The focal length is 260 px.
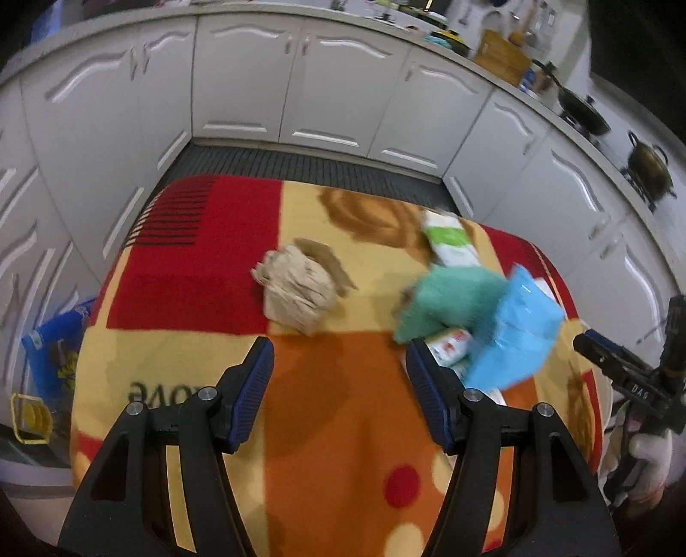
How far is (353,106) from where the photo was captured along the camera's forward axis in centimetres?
102.6

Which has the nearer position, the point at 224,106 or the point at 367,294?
the point at 367,294

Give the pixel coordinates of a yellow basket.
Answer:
[30, 415]

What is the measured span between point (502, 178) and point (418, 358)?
1.155m

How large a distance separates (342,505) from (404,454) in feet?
0.178

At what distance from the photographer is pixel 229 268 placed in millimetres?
192

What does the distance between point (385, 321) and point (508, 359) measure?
98 mm

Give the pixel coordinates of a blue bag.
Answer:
(56, 342)

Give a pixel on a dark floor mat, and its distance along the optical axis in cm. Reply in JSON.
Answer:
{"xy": [299, 167], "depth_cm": 116.8}

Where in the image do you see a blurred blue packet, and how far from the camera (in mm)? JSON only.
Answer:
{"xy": [514, 330], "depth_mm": 129}

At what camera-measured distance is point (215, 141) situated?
1097 millimetres

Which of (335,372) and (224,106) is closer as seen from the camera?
(335,372)

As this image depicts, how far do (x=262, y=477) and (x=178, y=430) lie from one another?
0.294ft

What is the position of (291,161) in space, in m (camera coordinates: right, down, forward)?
(-0.232, -0.581, 1.179)

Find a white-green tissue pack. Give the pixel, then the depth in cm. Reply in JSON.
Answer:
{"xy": [450, 239], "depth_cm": 24.3}

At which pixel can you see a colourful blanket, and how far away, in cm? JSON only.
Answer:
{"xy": [343, 406], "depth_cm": 15.7}

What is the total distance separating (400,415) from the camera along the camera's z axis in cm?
16.1

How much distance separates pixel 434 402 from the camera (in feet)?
0.259

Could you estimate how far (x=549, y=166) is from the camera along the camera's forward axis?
66.5cm

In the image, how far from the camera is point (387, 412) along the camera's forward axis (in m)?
0.161

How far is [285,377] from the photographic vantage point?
15.9cm

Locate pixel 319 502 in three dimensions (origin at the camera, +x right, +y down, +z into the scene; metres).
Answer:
(-0.012, 0.133, 0.117)
